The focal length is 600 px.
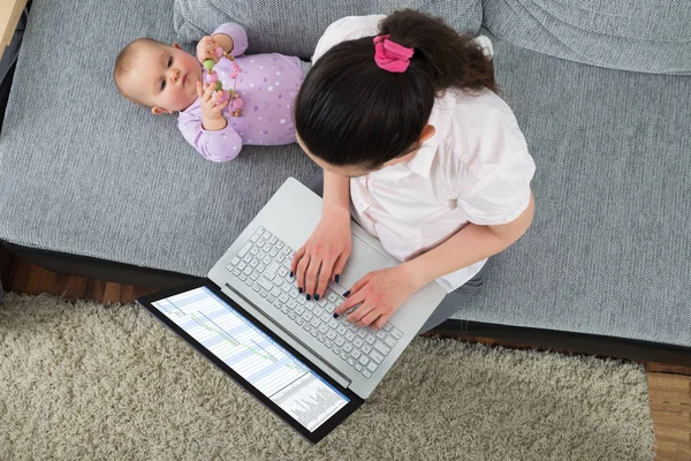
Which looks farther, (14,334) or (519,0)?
(14,334)

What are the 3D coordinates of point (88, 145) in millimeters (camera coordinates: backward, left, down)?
(-1377, 587, -193)

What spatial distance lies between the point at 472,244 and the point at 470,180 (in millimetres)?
199

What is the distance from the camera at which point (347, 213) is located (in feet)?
4.03

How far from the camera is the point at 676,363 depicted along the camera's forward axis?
1486mm

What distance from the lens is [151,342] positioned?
1.70 meters

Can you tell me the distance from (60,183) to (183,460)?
0.80 meters

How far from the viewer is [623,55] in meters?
1.37

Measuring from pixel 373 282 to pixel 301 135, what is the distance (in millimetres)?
447

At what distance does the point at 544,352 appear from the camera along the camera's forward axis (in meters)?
1.68

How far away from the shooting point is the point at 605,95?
140cm

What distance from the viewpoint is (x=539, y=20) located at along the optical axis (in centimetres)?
137

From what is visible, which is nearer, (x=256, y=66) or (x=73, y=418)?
(x=256, y=66)

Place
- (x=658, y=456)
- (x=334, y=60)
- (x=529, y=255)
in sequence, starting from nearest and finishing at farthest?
(x=334, y=60), (x=529, y=255), (x=658, y=456)

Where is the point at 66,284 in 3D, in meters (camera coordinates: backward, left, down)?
(-1.77, 0.82, 0.16)

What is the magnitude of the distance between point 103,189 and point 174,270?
241 millimetres

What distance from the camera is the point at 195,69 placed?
4.55ft

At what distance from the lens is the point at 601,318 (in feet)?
4.31

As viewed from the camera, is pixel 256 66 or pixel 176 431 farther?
pixel 176 431

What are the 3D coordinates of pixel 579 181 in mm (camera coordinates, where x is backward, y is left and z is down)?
(-1359, -528, -110)

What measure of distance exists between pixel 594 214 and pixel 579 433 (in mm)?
643

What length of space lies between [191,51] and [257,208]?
0.42 m

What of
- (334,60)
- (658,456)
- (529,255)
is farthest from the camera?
(658,456)
